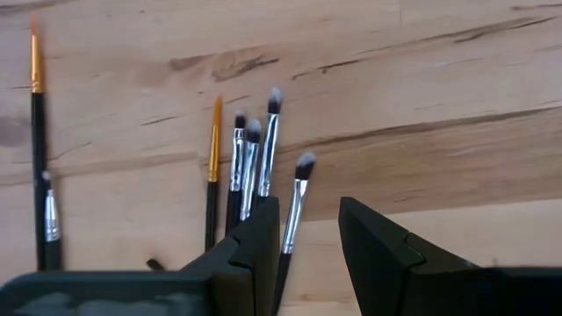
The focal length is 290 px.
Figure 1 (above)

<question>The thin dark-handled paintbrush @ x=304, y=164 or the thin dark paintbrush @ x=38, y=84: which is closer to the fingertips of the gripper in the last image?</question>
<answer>The thin dark-handled paintbrush.</answer>
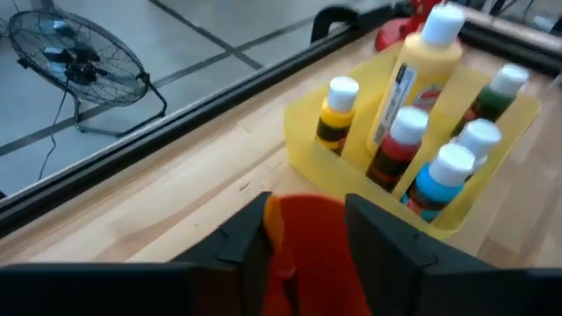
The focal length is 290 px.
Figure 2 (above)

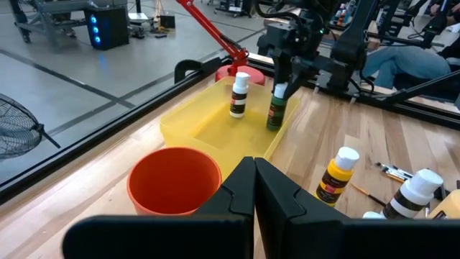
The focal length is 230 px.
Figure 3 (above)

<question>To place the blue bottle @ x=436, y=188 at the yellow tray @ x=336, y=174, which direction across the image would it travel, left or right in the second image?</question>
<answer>Left.</answer>
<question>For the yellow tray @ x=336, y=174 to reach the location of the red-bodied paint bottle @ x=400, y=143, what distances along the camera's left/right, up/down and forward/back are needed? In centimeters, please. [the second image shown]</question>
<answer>Right by 5.2cm, then up by 2.7cm, then back by 1.8cm.</answer>
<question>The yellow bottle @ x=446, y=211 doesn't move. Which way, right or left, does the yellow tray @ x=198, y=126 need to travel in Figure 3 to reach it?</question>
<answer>Right.</answer>
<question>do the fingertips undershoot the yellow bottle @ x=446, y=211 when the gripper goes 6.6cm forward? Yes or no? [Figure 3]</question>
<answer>Yes.</answer>
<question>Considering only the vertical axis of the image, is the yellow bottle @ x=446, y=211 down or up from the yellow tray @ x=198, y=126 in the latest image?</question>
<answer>Down.</answer>
